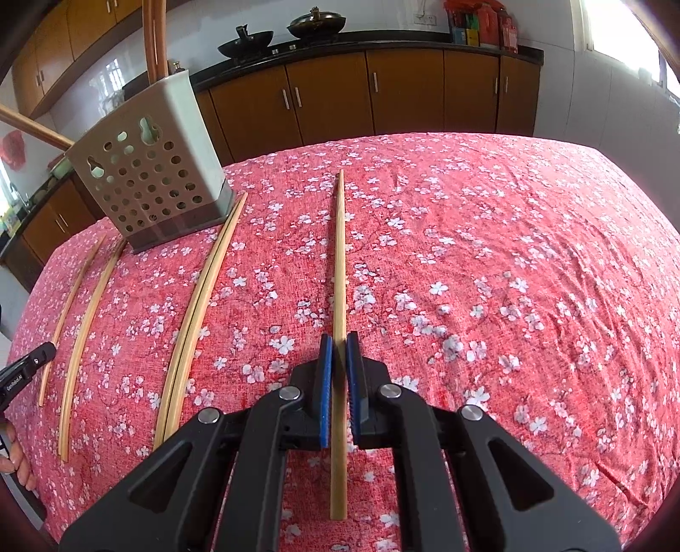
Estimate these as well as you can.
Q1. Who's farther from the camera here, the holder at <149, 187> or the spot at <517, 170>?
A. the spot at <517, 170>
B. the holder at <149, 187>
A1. A

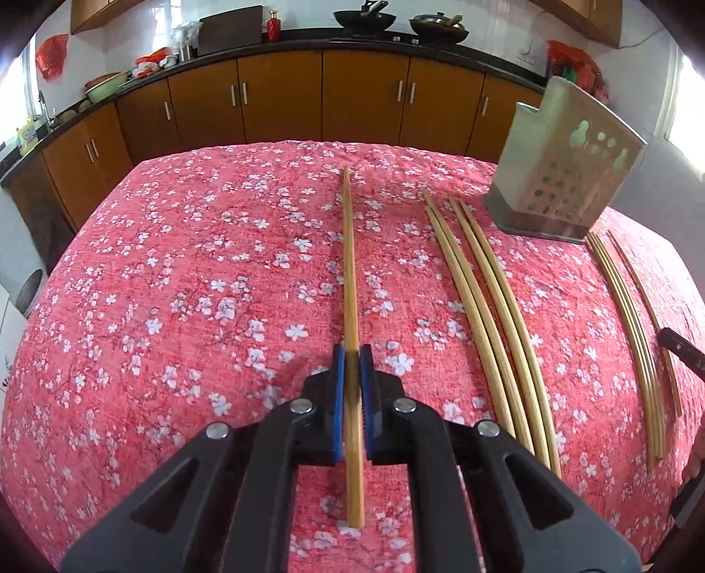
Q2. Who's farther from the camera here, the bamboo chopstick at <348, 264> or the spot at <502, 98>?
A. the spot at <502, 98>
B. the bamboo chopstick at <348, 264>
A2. A

